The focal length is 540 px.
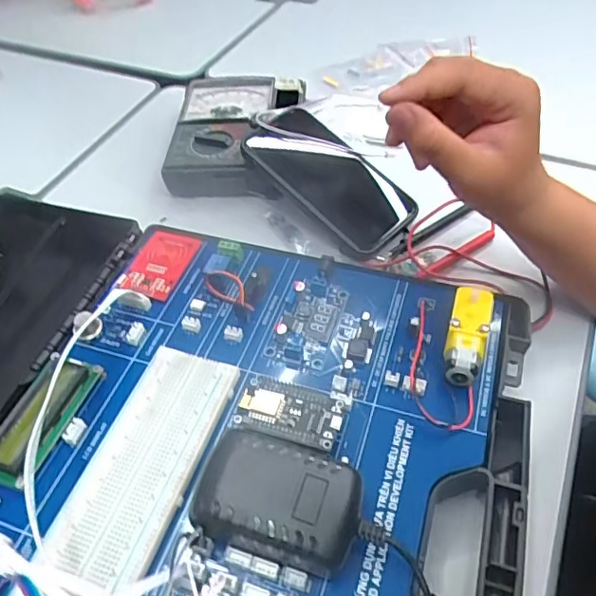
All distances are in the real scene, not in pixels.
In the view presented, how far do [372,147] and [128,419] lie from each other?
361 mm

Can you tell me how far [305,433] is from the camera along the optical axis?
0.293 meters

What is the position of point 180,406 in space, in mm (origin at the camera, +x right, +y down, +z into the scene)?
(-68, 63, 312)

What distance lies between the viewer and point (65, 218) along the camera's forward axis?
44.6 cm

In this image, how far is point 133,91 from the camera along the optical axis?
2.083 feet

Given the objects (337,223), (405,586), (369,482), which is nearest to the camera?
(405,586)

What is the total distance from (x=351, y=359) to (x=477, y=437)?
0.085 m

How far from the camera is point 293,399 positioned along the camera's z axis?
30.6 cm

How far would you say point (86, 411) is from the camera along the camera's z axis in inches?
12.63

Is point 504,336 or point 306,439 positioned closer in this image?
point 306,439

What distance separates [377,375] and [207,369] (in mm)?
104

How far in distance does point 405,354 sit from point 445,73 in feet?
0.530

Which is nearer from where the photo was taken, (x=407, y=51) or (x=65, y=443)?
(x=65, y=443)

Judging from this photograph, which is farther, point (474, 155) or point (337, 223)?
point (337, 223)

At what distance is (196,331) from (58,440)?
0.340 feet

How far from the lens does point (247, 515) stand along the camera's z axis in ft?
0.806

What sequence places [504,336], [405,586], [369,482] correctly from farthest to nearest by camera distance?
[504,336] → [369,482] → [405,586]

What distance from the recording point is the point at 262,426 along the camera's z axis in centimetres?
29.7

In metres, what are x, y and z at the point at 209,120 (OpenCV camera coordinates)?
(-0.084, -0.169, 0.509)

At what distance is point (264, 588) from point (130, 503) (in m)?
0.081

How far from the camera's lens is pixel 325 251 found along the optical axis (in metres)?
0.444

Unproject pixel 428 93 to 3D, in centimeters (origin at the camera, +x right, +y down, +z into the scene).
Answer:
(6.8, -10.6, 27.9)

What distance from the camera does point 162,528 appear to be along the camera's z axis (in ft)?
0.892
